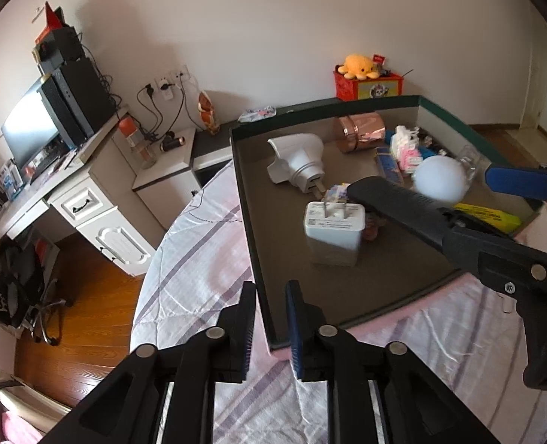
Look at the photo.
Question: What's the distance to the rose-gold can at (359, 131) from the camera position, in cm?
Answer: 23.5

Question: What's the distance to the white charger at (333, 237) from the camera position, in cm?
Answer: 15.3

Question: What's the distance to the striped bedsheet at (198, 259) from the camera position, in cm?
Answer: 20.7

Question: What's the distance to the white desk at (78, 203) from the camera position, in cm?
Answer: 66.4

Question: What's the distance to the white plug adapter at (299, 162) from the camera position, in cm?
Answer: 21.1

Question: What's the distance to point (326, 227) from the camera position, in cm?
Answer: 14.8

